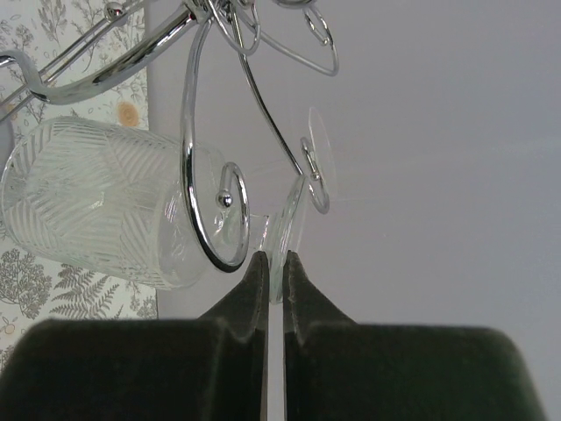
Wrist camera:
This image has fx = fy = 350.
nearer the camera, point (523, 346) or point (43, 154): point (43, 154)
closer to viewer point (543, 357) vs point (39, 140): point (39, 140)
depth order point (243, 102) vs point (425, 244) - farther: point (243, 102)
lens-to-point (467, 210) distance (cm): 37.7
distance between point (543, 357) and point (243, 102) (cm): 46.7
